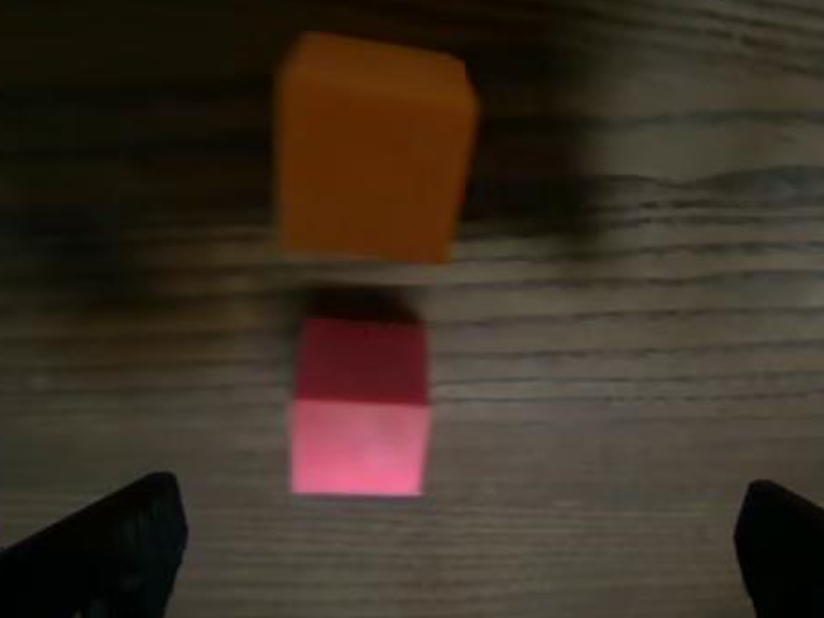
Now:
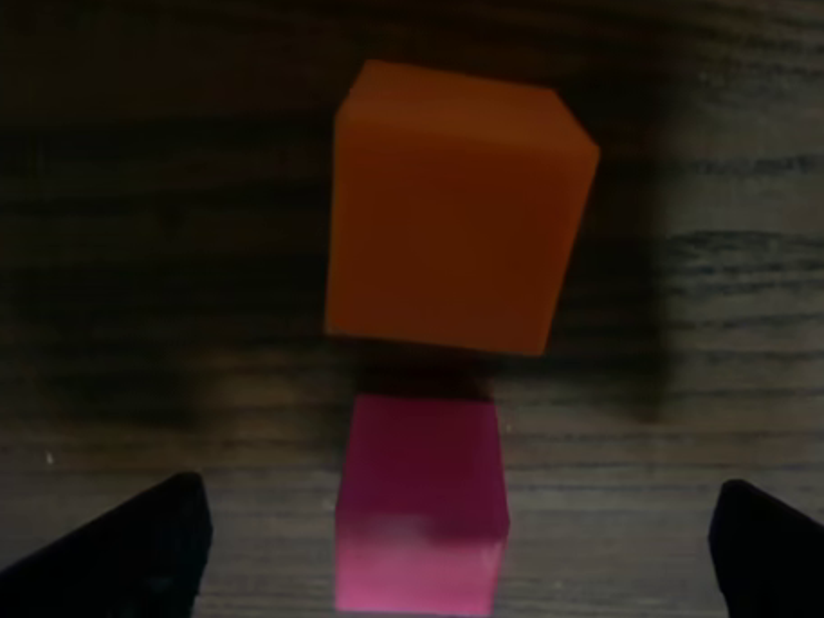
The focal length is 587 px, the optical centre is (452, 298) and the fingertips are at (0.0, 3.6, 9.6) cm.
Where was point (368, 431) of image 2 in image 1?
[316, 348]
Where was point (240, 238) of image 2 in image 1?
[205, 179]
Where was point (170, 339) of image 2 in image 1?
[148, 268]
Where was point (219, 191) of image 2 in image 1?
[185, 139]
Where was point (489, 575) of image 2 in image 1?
[417, 455]
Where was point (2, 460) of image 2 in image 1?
[1, 381]
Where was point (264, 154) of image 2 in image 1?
[221, 108]
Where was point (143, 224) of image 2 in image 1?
[124, 167]
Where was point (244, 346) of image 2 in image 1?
[211, 274]
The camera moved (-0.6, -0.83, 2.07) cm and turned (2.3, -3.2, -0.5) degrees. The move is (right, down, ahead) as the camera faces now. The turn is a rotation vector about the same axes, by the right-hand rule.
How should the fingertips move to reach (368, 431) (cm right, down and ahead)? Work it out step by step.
Same point in image 1: (316, 348)
Lens distortion: small
With the camera's turn undone = (316, 348) rotated by (-2.3, 3.2, 0.5) degrees = (349, 370)
Disparity in y = 370 - 431 = -61 px
Pixels from centre = 370 - 298 = 72 px
Depth = (focal length * move down - pixels from centre * move ahead) / disparity = (587 * (-0.83) - 72 * 2.07) / (-61) = (-487.21 - 149.04) / (-61) = -636.25 / (-61) = 10.4 cm
Right of the camera = (x - centre x) * depth / focal length = (368 - 452) * 10.4 / 587 = -1.5 cm
Down from the camera = (y - centre y) * depth / focal length = (431 - 298) * 10.4 / 587 = 2.4 cm
Offset = (right, down, depth) - fingertips = (-1.5, 2.4, 10.4) - (0.0, 3.6, 9.6) = (-1.5, -1.2, 0.8) cm
Is that point where the fingertips would close? maybe
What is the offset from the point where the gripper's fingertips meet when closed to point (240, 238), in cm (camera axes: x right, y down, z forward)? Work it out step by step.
Same point in image 1: (205, 179)
Lens distortion: small
With the camera's turn undone = (205, 179) rotated by (-2.3, 3.2, 0.5) degrees = (245, 204)
Disparity in y = 204 - 238 = -34 px
Pixels from centre = 204 - 298 = -94 px
Depth = (focal length * move down - pixels from centre * move ahead) / disparity = (587 * (-0.83) - (-94) * 2.07) / (-34) = (-487.21 - (-194.58)) / (-34) = -292.63 / (-34) = 8.6 cm
Right of the camera = (x - centre x) * depth / focal length = (240 - 452) * 8.6 / 587 = -3.1 cm
Down from the camera = (y - centre y) * depth / focal length = (238 - 298) * 8.6 / 587 = -0.9 cm
Offset = (right, down, depth) - fingertips = (-3.1, -0.9, 8.6) - (0.0, 3.6, 9.6) = (-3.1, -4.5, -1.0) cm
Is that point where the fingertips would close? no
